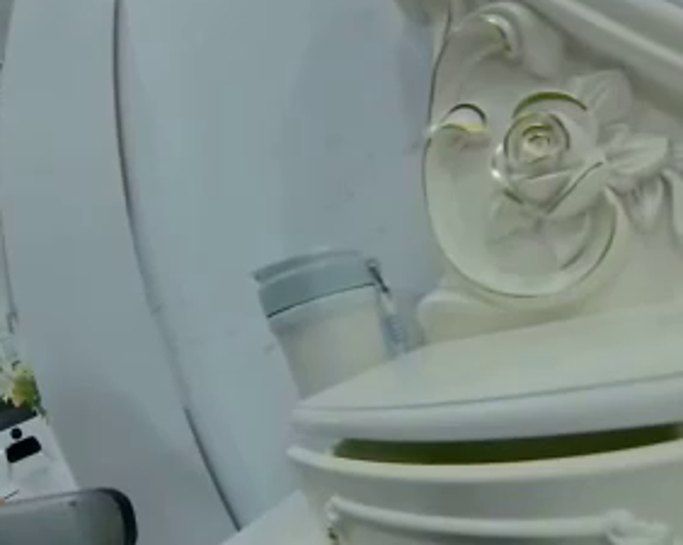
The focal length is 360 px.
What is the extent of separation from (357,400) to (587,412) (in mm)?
96

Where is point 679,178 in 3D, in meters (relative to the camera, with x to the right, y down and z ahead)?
(0.170, -0.064, 0.147)

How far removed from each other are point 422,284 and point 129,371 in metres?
0.615

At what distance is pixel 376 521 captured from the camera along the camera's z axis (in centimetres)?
10.5

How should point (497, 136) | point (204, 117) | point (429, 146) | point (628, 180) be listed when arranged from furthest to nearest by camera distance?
point (204, 117)
point (429, 146)
point (497, 136)
point (628, 180)

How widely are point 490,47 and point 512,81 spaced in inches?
1.02

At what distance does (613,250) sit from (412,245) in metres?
0.175

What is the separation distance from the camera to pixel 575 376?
0.281ft

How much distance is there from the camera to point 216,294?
561 mm

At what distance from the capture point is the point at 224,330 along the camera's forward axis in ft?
1.835

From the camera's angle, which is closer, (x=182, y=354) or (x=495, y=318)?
(x=495, y=318)

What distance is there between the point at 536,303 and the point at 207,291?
1.640 feet

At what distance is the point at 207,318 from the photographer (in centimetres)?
59.2

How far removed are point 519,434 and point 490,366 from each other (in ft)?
0.169

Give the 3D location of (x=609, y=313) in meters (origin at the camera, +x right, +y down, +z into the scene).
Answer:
(0.148, 0.015, 0.171)

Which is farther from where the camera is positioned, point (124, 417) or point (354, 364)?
point (124, 417)

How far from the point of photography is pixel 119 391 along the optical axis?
2.116ft

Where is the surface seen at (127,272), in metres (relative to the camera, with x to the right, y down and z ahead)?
(-0.425, -0.017, 0.730)

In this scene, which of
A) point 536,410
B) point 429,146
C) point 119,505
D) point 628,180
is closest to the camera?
point 536,410

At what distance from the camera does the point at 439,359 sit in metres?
0.186

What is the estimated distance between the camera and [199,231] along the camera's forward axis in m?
0.579

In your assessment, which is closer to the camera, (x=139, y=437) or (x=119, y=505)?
(x=119, y=505)

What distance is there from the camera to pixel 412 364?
200 millimetres
